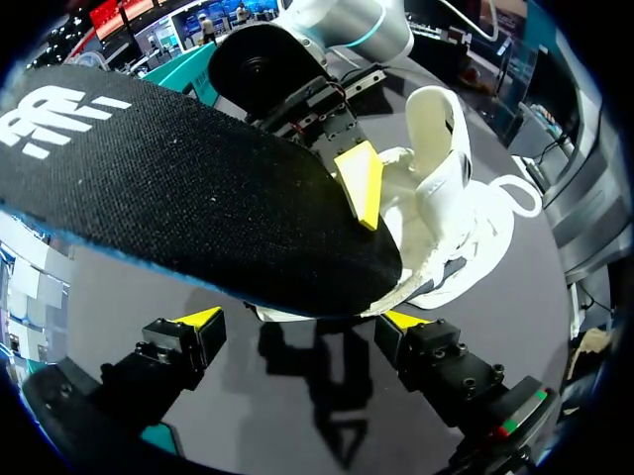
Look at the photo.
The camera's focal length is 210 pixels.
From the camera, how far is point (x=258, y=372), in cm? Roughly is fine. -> About 16 cm.
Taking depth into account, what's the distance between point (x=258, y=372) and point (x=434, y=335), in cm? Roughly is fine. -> About 16 cm.
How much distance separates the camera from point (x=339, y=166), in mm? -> About 96 mm.
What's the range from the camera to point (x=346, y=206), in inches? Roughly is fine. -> About 4 in.
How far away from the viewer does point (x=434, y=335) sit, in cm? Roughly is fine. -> About 6 cm.
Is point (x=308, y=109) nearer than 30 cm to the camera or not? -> Yep.
